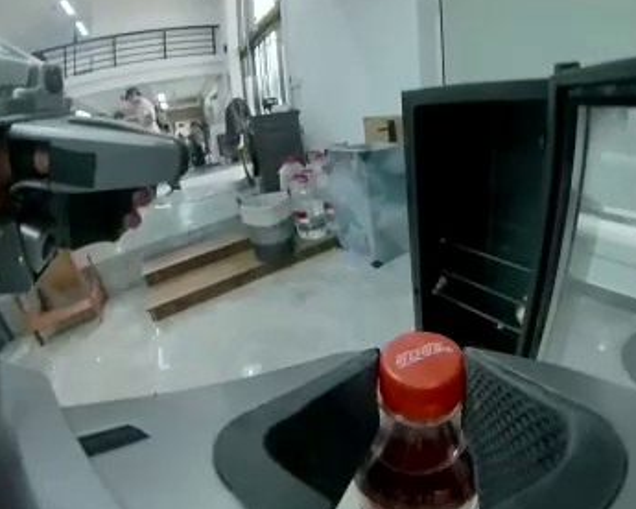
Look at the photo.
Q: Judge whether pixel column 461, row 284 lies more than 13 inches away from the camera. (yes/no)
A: Yes
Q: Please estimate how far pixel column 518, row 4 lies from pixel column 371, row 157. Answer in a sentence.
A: The real-world distance between pixel column 518, row 4 and pixel column 371, row 157 is approximately 51.6 inches.
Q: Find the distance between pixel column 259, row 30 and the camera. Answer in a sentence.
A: From where the picture was taken, pixel column 259, row 30 is about 170.3 inches away.
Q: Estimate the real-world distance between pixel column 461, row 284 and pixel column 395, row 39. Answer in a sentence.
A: As the crow flies, pixel column 461, row 284 to pixel column 395, row 39 is 72.7 inches.
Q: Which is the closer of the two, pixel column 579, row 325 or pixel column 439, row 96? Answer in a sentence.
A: Comparing pixel column 579, row 325 with pixel column 439, row 96, the nearer to the camera is pixel column 579, row 325.
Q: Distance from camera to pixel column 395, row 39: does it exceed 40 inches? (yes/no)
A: Yes
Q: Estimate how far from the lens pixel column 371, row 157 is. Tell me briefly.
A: The depth of pixel column 371, row 157 is 63.2 inches.
